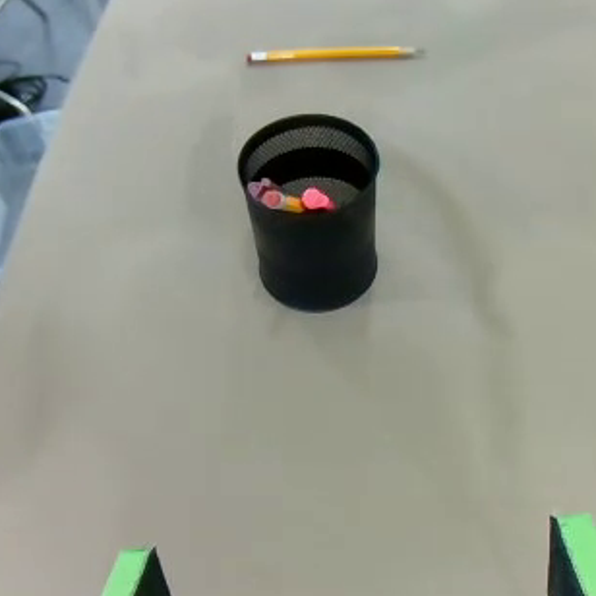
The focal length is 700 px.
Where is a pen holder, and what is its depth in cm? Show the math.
Position in the image: (316, 254)
Endpoints: (308, 115), (308, 310)
Apparent size = 310 − 115 = 195 px
True size ≈ 12.5 cm
Distance = focal length × true size / apparent size = 700 × 12.5 / 195 = 44.9 cm
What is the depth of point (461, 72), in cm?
57.6
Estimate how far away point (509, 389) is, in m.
0.432
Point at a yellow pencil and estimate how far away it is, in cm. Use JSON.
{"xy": [316, 51], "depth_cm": 58.7}
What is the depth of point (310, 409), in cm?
43.0
